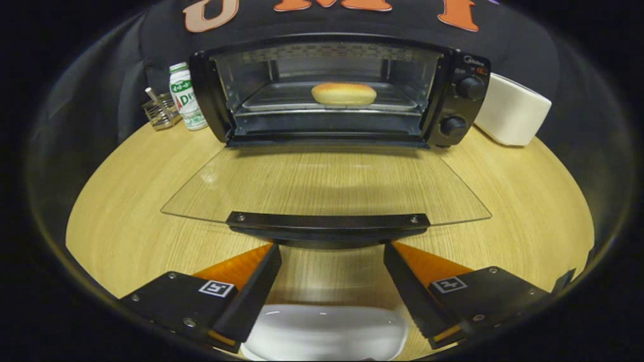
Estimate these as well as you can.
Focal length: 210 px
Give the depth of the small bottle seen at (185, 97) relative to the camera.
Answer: 32.6 centimetres
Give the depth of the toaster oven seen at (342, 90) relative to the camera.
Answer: 22.0 centimetres
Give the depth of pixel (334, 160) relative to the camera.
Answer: 28.3 centimetres
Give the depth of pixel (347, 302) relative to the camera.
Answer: 15.5 centimetres
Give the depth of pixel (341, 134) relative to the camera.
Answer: 26.9 centimetres
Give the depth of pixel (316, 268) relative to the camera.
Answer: 18.3 centimetres
